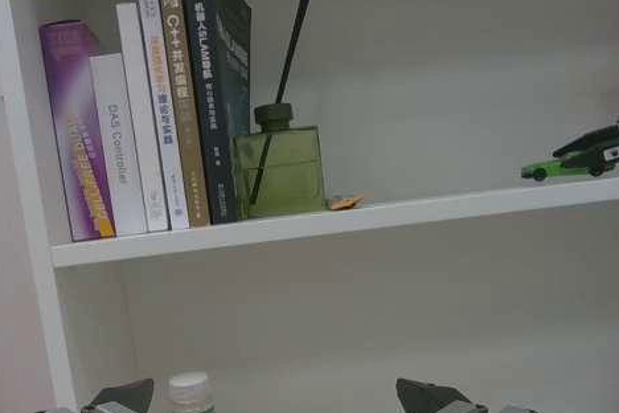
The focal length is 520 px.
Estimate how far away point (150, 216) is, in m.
0.494
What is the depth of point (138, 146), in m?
0.486
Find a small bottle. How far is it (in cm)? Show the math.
Pixel: (189, 391)
Edges: (172, 407), (211, 401)
Size in the image = √((211 - 172)² + (407 - 401)²) = 39 px
Actual size ≈ 3.7 cm
Depth = focal length · actual size / size in the image = 520 · 3.7 / 39 = 49.3 cm
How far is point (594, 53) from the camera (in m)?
0.664
